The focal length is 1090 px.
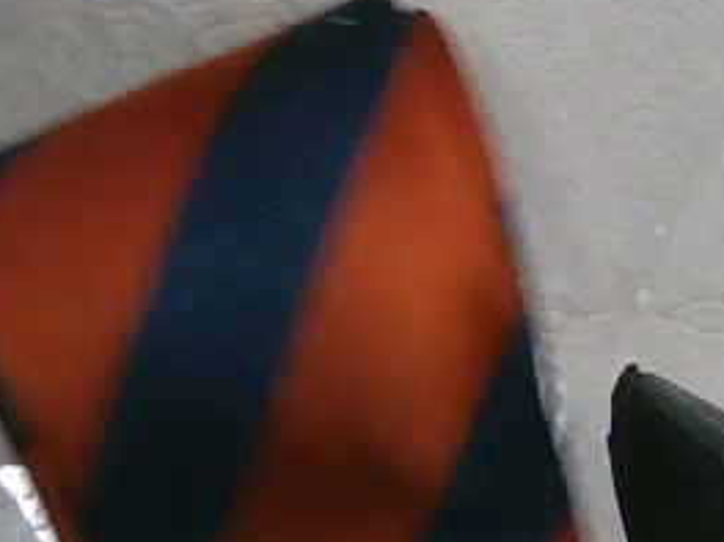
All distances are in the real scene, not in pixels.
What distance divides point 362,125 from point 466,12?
57 mm

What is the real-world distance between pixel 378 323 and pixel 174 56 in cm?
6.8

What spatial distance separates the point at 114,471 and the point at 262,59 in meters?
0.06

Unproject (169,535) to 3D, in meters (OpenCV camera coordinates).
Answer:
(-0.023, 0.032, 0.131)

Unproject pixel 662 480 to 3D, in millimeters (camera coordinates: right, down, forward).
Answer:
(36, 25, 131)

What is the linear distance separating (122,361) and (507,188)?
8.3cm

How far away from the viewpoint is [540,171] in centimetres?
18.6

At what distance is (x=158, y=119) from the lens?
13.7 centimetres

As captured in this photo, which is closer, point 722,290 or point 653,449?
point 653,449

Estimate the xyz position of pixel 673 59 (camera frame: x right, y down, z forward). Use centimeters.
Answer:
(5.2, -3.6, 18.6)

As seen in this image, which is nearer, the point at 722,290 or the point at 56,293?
the point at 56,293

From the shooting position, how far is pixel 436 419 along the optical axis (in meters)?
0.13

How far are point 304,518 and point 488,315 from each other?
33mm

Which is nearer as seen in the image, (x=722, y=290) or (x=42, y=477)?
(x=42, y=477)

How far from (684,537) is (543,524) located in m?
0.02

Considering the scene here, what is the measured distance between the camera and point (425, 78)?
0.14 m

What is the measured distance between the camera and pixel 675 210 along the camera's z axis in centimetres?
19.1

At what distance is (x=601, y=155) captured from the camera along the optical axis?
187 mm

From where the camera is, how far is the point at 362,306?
0.13 m

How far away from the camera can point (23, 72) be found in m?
0.17

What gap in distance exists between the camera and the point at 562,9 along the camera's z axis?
182 mm
